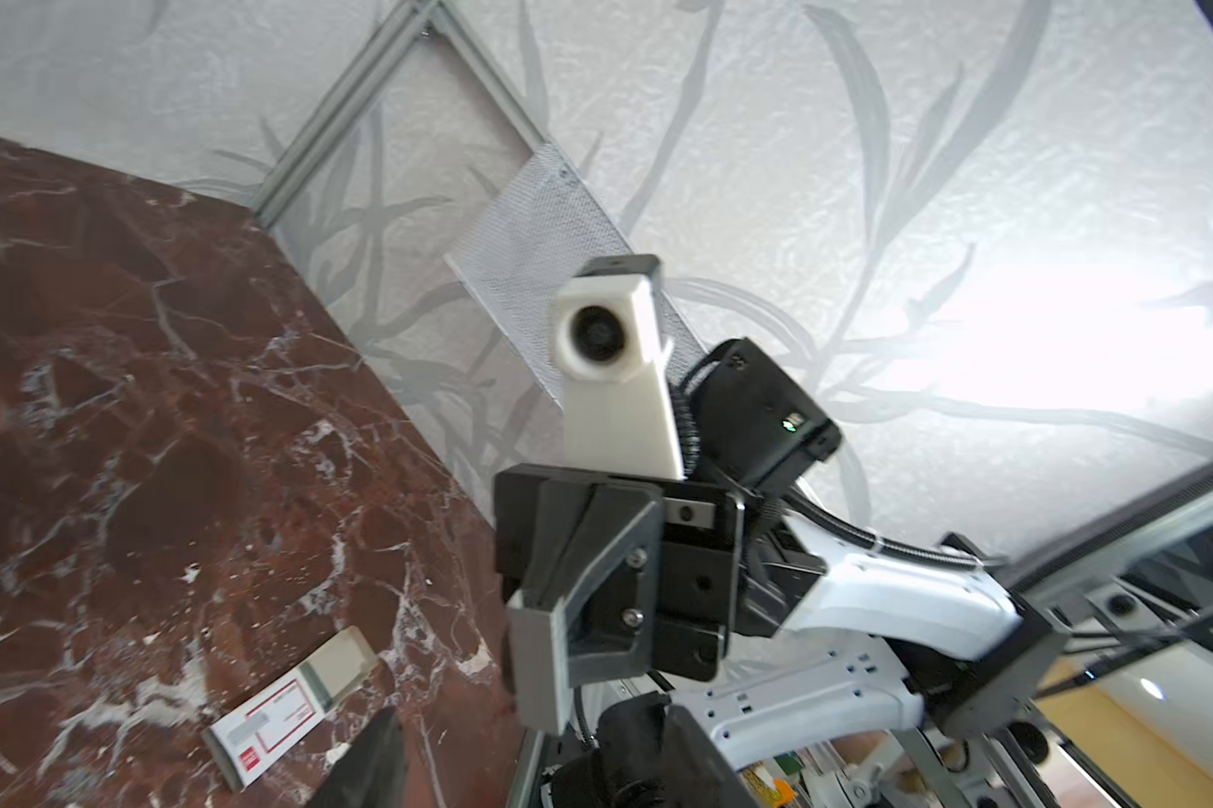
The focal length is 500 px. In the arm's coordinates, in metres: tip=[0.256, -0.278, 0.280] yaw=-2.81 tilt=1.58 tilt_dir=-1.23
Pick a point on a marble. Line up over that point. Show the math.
Marble: at (132, 487)
Going straight down, the gripper lands: below the image
Error right in the image: about -0.116 m
Error up in the image: about 0.246 m
Image right, in the arm's axes = (cos(yaw), sin(yaw)) = (cos(-2.81), sin(-2.81)) = (-0.946, -0.326)
Image up, in the arm's axes = (-sin(yaw), cos(yaw)) = (0.326, -0.946)
Move = error right * image right + error up * image up = -0.116 * (-0.946, -0.326) + 0.246 * (0.326, -0.946) = (0.190, -0.195) m
Target = tip + move = (0.256, -0.278) + (0.190, -0.195) = (0.446, -0.473) m
Distance to move = sqrt(0.190^2 + (-0.195)^2) = 0.272 m
Lined up to begin with (within 0.02 m)? 0.272 >= 0.02, so no
